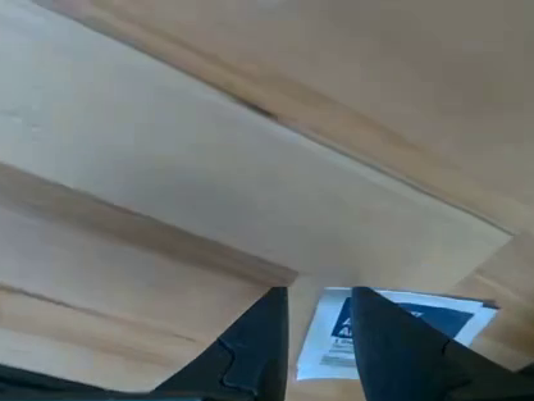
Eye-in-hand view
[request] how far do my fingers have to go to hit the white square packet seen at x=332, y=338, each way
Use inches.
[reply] Right 0.2 inches; down 1.0 inches; forward 0.8 inches
